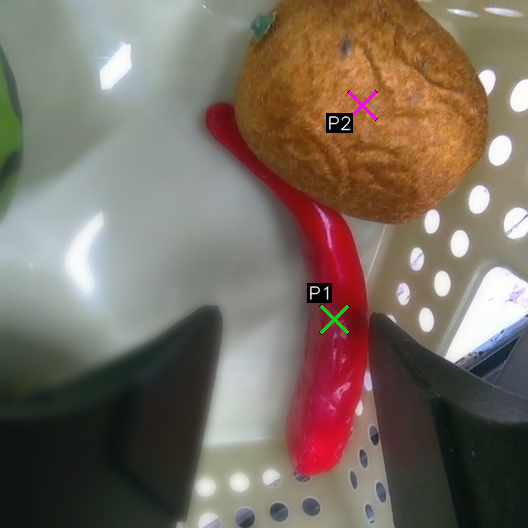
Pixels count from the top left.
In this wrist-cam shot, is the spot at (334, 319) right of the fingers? Yes
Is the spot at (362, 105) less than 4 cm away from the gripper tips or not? No
